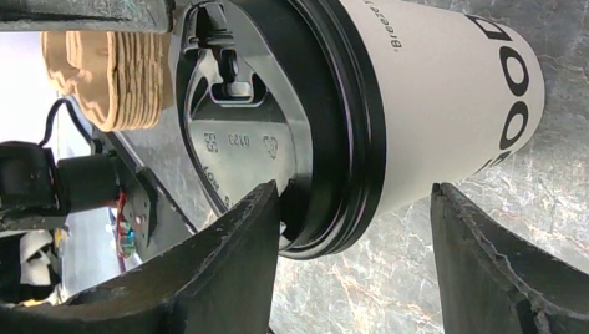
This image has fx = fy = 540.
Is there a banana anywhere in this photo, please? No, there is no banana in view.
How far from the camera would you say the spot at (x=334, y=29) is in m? The camera sees the spot at (x=334, y=29) at a depth of 0.132 m.
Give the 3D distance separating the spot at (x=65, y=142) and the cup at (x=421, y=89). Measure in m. The vector from the spot at (x=65, y=142) to the cup at (x=421, y=89) has a length of 0.783 m.
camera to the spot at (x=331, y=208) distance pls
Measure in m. The camera is separated from the spot at (x=331, y=208) by 0.135 m.
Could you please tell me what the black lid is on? On the white cup.
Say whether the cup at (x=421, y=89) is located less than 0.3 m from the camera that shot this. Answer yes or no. yes
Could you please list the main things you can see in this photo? I can see a white cup with a black lid, black gripper fingers, a grey surface, a stack of tan wavy-edged items, a grey metal bar and a black device.
